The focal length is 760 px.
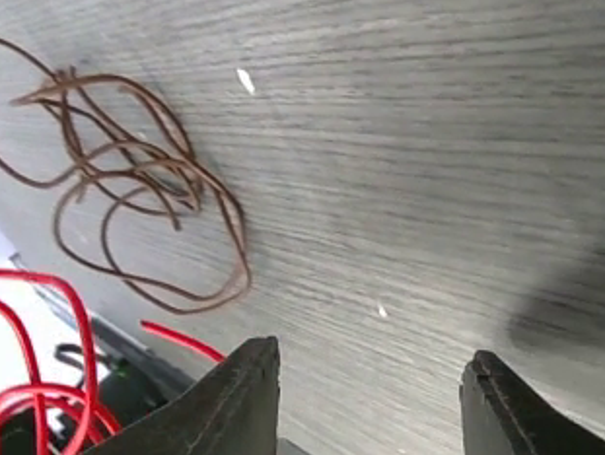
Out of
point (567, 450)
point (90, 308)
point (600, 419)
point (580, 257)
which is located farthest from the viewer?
point (90, 308)

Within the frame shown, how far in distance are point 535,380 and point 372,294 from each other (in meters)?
0.05

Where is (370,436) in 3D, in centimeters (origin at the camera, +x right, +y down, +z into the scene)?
(2.3, 7.0, 25.1)

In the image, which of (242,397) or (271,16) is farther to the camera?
(271,16)

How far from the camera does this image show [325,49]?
0.420ft

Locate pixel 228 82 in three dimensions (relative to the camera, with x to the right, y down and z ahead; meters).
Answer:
(-0.015, -0.030, 0.163)

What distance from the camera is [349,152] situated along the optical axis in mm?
143

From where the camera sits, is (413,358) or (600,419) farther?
(413,358)

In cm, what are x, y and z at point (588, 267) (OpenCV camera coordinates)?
(4.3, 0.6, 10.9)

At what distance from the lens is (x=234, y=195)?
0.669 feet

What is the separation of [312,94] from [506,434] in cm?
7.3

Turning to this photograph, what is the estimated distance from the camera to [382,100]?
12.4cm

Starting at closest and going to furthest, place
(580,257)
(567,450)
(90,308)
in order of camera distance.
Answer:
1. (567,450)
2. (580,257)
3. (90,308)

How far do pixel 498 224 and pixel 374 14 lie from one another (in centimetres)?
3.8

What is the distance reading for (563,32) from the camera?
87mm

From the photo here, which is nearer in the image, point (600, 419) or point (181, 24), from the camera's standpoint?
point (600, 419)

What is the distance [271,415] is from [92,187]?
0.664ft

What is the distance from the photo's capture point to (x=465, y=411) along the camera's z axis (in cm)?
13.7

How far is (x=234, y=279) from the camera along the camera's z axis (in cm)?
24.4

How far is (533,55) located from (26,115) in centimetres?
27.1

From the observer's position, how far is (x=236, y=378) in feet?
0.39

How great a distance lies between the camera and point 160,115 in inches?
8.14
